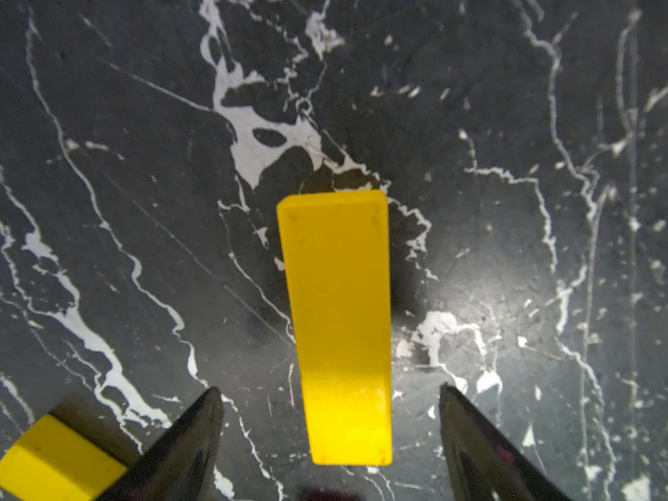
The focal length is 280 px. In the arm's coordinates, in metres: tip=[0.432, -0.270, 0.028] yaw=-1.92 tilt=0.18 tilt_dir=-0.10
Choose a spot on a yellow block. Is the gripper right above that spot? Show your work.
Yellow block: pixel (334, 226)
Going straight down, the gripper lands at: (333, 403)
Gap right in the picture ≈ 0.001 m
Gap up in the picture ≈ 0.058 m
Picture right, in the arm's axes = (cos(yaw), sin(yaw)) = (cos(-1.92), sin(-1.92)) = (-0.342, -0.940)
Picture up, in the arm's axes = (-sin(yaw), cos(yaw)) = (0.940, -0.342)
Move = gap right × picture right + gap up × picture up = 0.001 × (-0.342, -0.940) + 0.058 × (0.940, -0.342) = (0.054, -0.021) m
Goal = tip + move = (0.432, -0.270) + (0.054, -0.021) = (0.486, -0.291) m
Length of the move = √(0.054² + (-0.021)²) = 0.058 m
Lined up (within 0.02 m)? 0.058 ≥ 0.02, so no
